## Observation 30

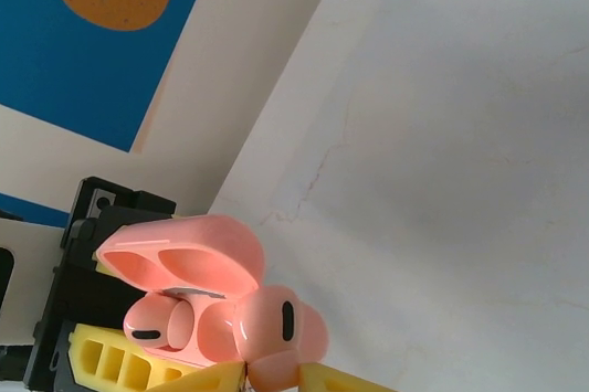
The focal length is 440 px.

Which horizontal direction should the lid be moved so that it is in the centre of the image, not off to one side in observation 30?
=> Right.
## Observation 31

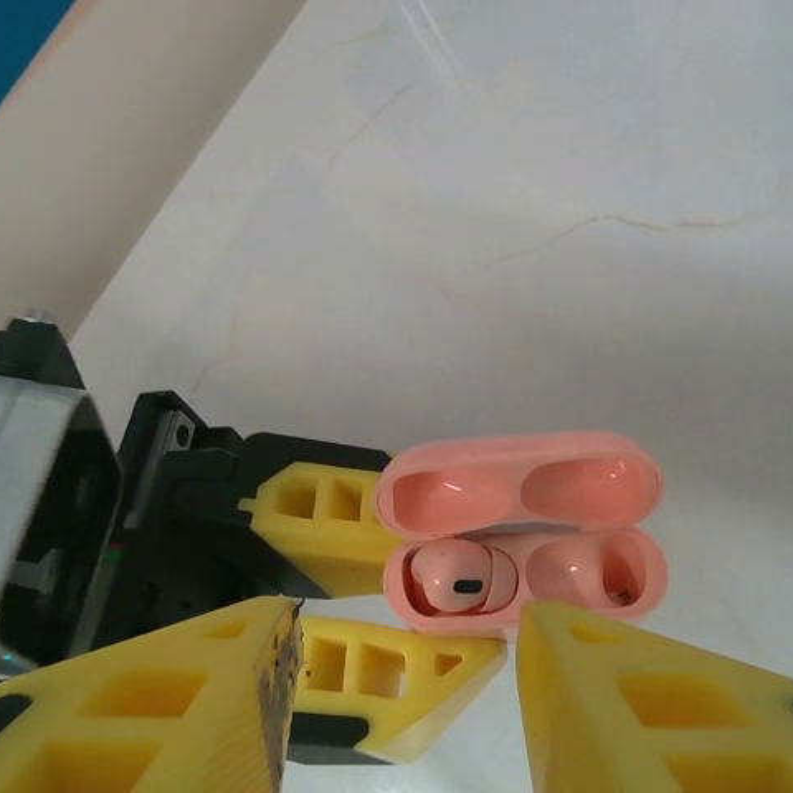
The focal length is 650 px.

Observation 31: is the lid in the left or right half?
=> Right.
